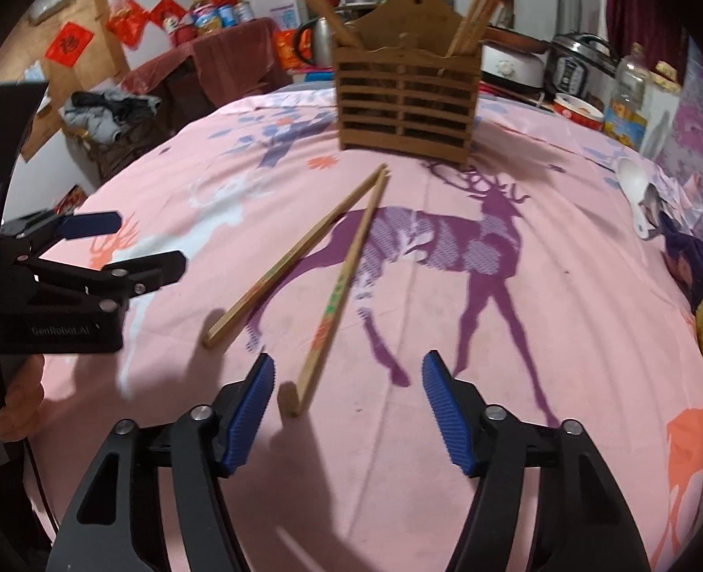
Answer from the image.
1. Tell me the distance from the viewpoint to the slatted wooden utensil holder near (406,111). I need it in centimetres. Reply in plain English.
The estimated depth of the slatted wooden utensil holder near (406,111) from the camera is 23.2 centimetres.
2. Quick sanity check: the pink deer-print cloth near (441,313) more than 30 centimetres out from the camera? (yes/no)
no
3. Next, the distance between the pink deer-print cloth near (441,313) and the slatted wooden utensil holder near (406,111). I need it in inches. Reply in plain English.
Taking depth into account, the pink deer-print cloth near (441,313) and the slatted wooden utensil holder near (406,111) are 7.9 inches apart.
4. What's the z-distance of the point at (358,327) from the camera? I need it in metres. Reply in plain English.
Measured from the camera, the point at (358,327) is 0.146 metres away.
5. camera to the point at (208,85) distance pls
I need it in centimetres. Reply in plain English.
The point at (208,85) sits 119.2 centimetres from the camera.
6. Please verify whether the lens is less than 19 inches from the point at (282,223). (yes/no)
yes
